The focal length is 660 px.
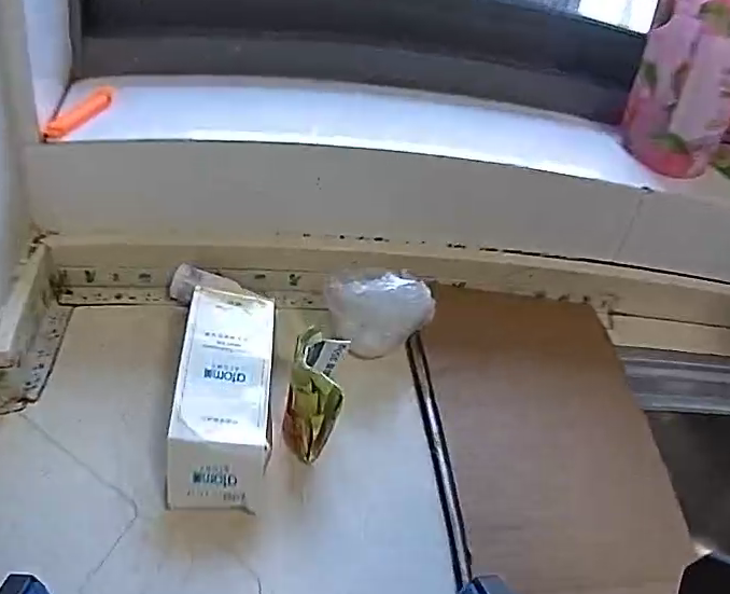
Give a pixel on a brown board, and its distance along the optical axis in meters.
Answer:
[550, 463], 0.393 meters

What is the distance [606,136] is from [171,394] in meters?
0.416

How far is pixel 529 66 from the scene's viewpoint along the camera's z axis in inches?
21.54

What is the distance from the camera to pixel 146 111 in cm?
43.0

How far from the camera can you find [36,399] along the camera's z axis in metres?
0.366

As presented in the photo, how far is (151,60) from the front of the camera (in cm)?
47.3

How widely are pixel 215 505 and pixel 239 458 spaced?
31 millimetres

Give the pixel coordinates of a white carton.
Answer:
(222, 403)

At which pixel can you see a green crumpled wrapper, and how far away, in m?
(316,398), 0.346 m

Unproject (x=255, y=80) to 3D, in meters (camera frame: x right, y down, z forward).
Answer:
(-0.078, -0.170, 0.493)

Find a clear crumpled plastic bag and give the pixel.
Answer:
(378, 312)

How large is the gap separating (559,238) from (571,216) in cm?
2.2

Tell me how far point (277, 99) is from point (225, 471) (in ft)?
0.909

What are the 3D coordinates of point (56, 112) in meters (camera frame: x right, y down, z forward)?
(-0.206, -0.136, 0.416)

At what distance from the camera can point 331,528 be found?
0.340 meters

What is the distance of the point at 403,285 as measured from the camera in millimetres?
407

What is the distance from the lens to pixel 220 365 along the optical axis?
35.7cm

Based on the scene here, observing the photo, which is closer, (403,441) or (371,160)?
(403,441)

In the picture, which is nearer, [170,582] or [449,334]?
[170,582]

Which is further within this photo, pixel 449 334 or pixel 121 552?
pixel 449 334

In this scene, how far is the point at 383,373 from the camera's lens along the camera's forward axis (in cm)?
43.6
